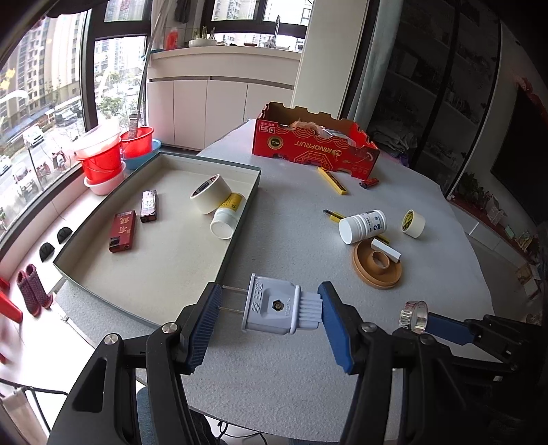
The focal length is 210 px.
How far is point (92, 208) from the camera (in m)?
0.96
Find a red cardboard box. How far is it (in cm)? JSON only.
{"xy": [274, 139], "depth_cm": 43.2}
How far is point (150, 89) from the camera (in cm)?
114.6
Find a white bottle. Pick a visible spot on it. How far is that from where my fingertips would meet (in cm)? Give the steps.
Where the fingertips would meet: pixel (268, 288), depth ~ 13.1 cm
White bottle: pixel (227, 215), depth ~ 25.4 cm
Ahead = object depth - fingertip depth = 25.4 - 13.1 = 12.3 cm
Right of the fingertips ~ -5.1 cm
Down from the fingertips ~ -5.7 cm
Straight-line distance = sqrt(ahead**2 + right**2 + down**2) = sqrt(12.3**2 + (-5.1)**2 + (-5.7)**2) = 14.5 cm
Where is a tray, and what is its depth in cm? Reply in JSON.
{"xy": [175, 255], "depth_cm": 23.7}
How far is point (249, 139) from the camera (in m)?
0.53
